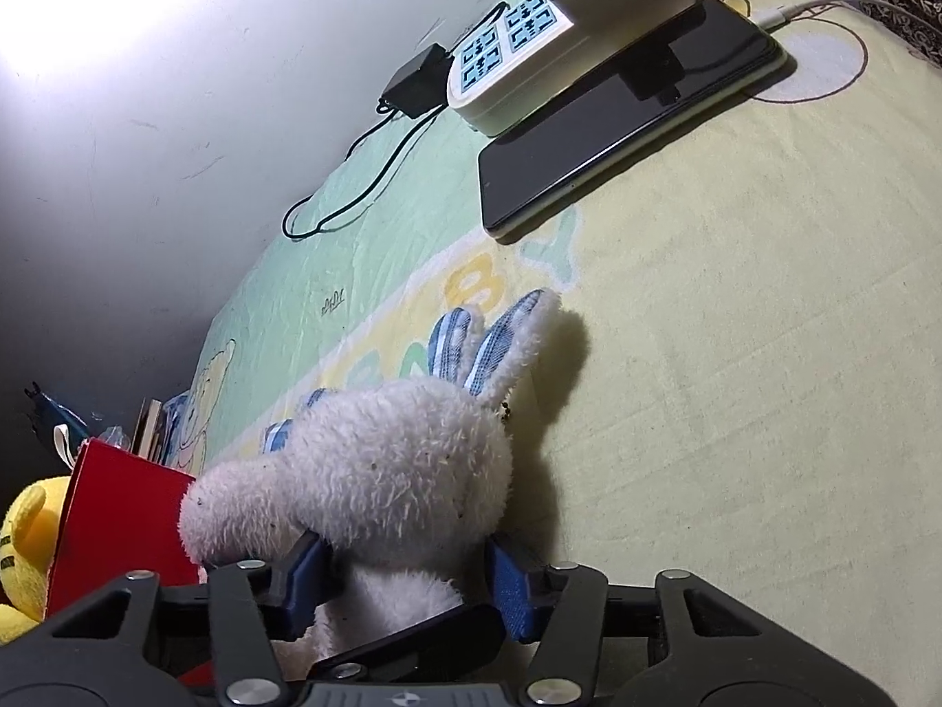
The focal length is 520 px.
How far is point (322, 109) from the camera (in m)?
0.47
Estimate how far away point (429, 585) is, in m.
0.12
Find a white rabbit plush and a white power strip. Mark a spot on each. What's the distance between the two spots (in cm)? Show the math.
White rabbit plush: pixel (399, 472), depth ≈ 12.3 cm
White power strip: pixel (548, 40), depth ≈ 20.8 cm
Difference across the image ≈ 22.3 cm
Depth difference = 20.8 − 12.3 = 8.5 cm
Distance = √(difference across the image² + depth difference²) = √(22.3² + 8.5²) = 23.9 cm
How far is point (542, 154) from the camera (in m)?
0.22
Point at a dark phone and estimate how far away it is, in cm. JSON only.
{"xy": [708, 53], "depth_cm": 15.0}
